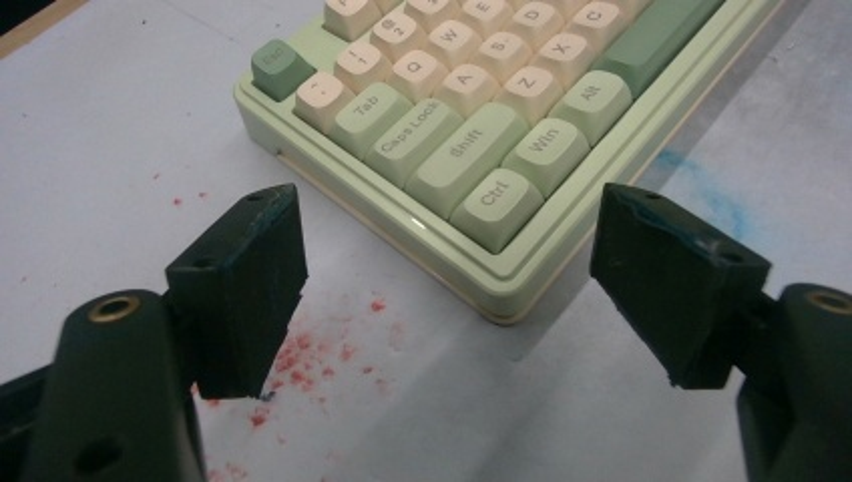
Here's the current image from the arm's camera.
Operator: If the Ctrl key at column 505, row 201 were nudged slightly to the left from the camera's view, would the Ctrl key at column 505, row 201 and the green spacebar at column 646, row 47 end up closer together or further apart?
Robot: further apart
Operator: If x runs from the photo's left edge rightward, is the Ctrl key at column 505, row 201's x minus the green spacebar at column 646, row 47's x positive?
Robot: no
